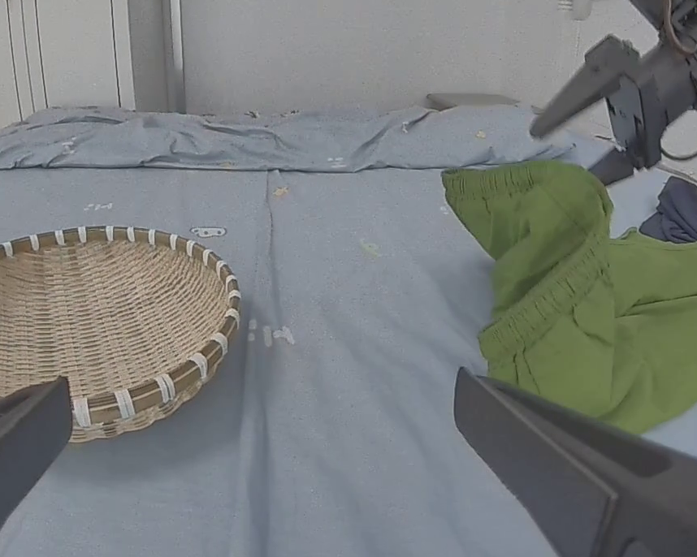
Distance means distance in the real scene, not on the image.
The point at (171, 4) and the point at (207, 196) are 52.3 in apart.
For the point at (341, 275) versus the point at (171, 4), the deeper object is the point at (171, 4).
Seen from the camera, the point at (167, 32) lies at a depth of 58.3 in.
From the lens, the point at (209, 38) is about 61.1 in away.
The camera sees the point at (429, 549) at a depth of 10.1 in.
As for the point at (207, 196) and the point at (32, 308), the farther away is the point at (207, 196).
